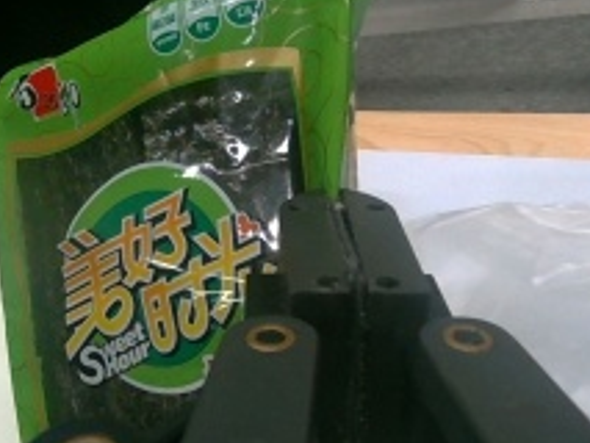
- Assess if the spot at (150, 355) is at a larger distance from the camera than the spot at (577, 6). Return a boolean.
- false
- What's the distance between the green snack packet seen at (170, 250) and the spot at (577, 6)?
- ~160.6 cm
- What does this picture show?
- A black gripper with its jaws closed is in front of a shiny packet with large Chinese characters on it, with a pale surface and some clear plastic to the right.
- i need the depth for the green snack packet seen at (170, 250)
- ~13.5 cm
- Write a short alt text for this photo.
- A robot gripper close to a packet labelled "Sweet Hour".
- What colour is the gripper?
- Black
- How far is the spot at (297, 4) from me, looking through this camera?
- ~12.3 cm
